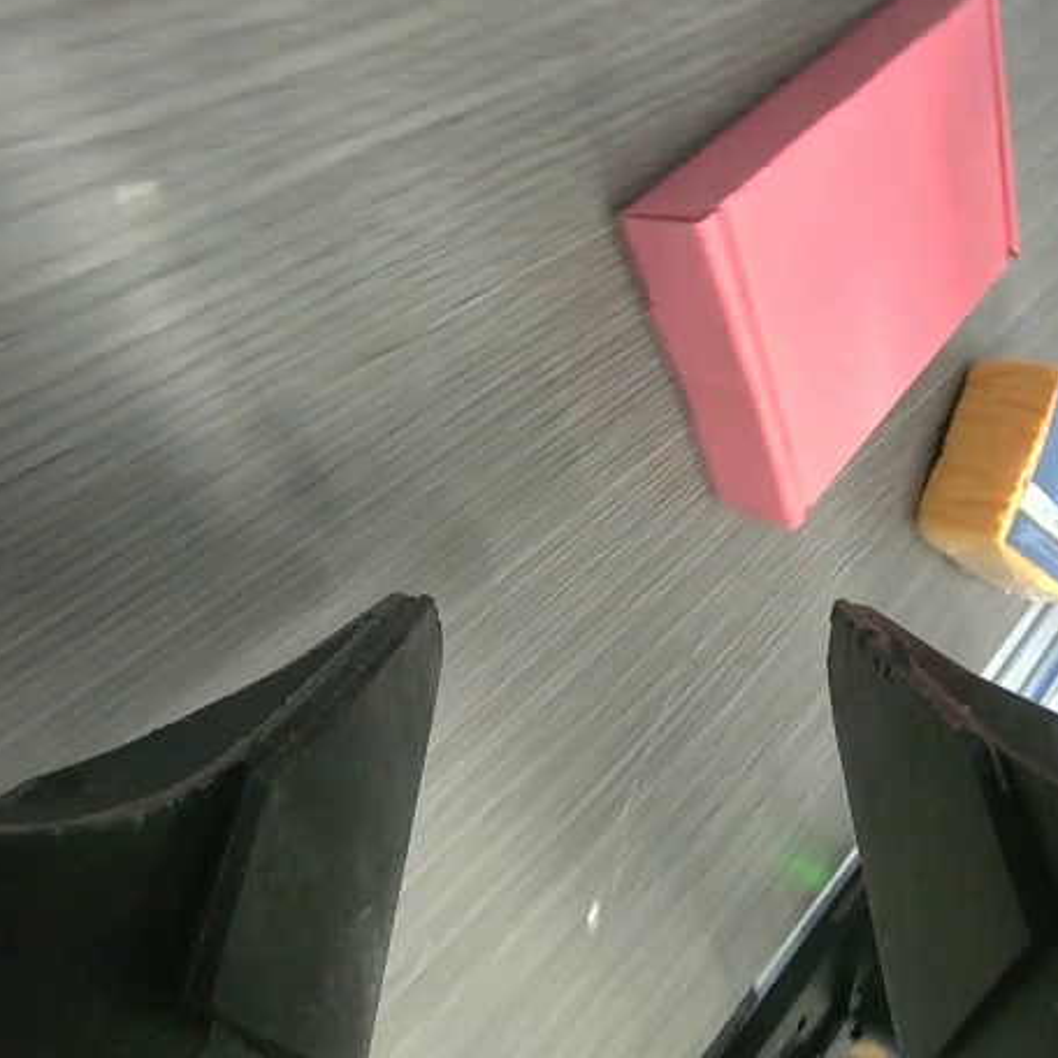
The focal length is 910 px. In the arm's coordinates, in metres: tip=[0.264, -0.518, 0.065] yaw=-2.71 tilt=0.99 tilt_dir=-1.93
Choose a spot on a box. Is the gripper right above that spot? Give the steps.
Box: pixel (817, 251)
Going straight down, the gripper lands at: (468, 562)
Error right in the image ≈ 0.076 m
Error up in the image ≈ 0.060 m
Image right, in the arm's axes = (cos(yaw), sin(yaw)) = (cos(-2.71), sin(-2.71)) = (-0.908, -0.418)
Image up, in the arm's axes = (-sin(yaw), cos(yaw)) = (0.418, -0.908)
Move = error right × image right + error up × image up = 0.076 × (-0.908, -0.418) + 0.060 × (0.418, -0.908) = (-0.044, -0.086) m
New position = tip + move = (0.264, -0.518) + (-0.044, -0.086) = (0.220, -0.604) m
Distance to move = √((-0.044)² + (-0.086)²) = 0.097 m
Lined up (within 0.02 m)? 0.097 ≥ 0.02, so no
